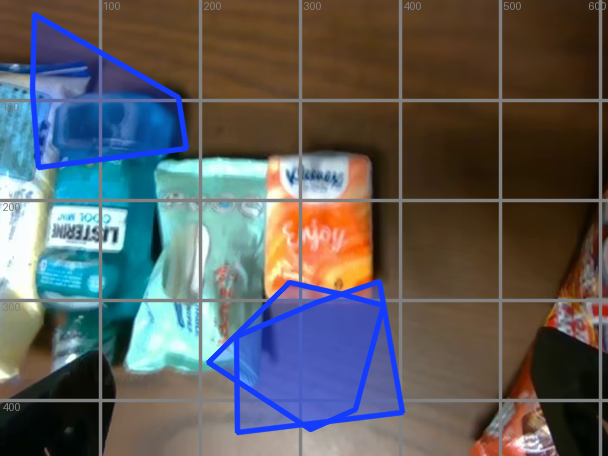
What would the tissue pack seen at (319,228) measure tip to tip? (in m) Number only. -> 0.076
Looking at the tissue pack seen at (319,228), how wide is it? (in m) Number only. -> 0.053
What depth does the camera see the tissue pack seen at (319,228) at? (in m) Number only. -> 0.204
